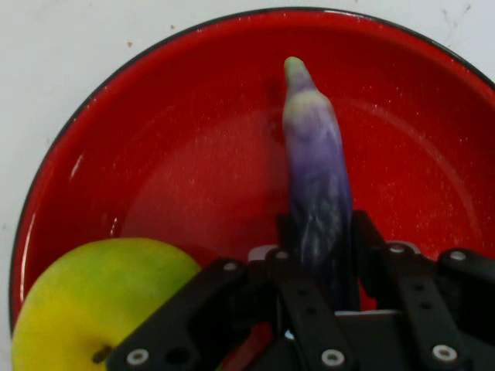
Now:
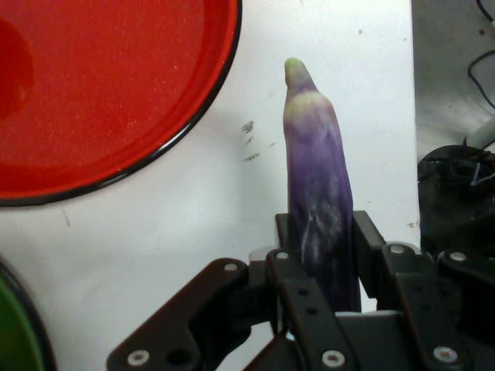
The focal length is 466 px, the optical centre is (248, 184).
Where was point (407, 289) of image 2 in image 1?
on the gripper
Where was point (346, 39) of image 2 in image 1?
out of view
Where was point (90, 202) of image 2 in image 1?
out of view
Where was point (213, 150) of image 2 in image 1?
out of view
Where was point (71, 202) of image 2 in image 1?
out of view
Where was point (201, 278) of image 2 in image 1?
on the gripper
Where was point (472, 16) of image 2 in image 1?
out of view
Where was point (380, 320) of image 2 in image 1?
on the gripper
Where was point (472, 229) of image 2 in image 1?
out of view
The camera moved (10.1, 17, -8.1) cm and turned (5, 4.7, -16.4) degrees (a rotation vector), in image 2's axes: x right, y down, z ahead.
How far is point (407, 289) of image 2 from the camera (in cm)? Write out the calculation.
Same point in image 1: it moves with the camera, so can't triangulate
Depth by eye ≈ 11.9 cm
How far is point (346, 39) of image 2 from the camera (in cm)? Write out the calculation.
Same point in image 1: out of view, so can't triangulate
Depth by eye ≈ 32.4 cm
